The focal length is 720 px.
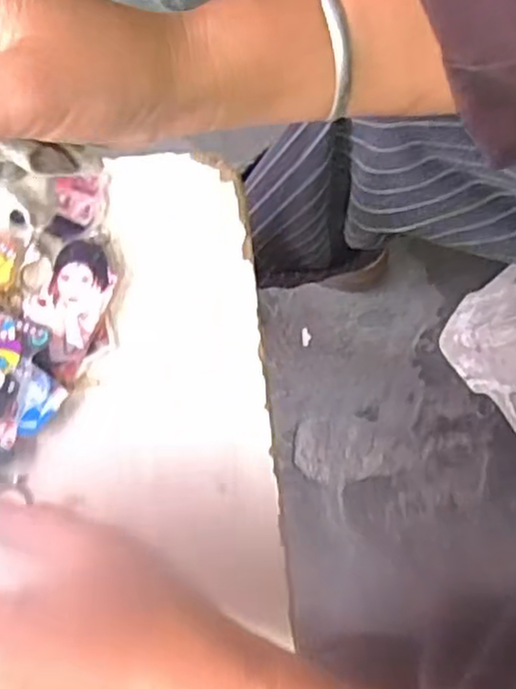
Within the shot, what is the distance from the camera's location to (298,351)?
78.3cm

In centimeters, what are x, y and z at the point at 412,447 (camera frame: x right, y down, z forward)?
(16.7, 10.7, 81.0)

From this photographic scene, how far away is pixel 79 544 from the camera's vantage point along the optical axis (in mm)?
255

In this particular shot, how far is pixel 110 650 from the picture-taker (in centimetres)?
23.8

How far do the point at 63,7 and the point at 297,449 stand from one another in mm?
603

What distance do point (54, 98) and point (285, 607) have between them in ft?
0.781

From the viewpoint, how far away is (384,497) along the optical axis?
2.601 ft

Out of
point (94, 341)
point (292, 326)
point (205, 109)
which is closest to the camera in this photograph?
point (205, 109)

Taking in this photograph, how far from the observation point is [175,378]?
35.0cm

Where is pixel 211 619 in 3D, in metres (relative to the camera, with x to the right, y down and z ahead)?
(-0.016, 0.090, 0.253)

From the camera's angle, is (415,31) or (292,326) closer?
(415,31)

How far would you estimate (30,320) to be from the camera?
340mm

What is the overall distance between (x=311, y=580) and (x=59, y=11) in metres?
0.625

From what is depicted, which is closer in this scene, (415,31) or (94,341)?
(415,31)

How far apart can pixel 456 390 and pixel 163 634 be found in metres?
0.616

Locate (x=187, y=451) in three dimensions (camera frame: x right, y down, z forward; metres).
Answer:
(-0.034, 0.049, 0.346)

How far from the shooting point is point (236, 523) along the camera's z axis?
340 mm

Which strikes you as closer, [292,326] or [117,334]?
[117,334]

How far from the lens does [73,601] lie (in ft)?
0.796

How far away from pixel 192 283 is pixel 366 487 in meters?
0.496

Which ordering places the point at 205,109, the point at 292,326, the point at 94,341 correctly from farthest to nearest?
the point at 292,326
the point at 94,341
the point at 205,109

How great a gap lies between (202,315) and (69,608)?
0.507 feet

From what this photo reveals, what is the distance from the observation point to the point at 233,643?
25.1 centimetres
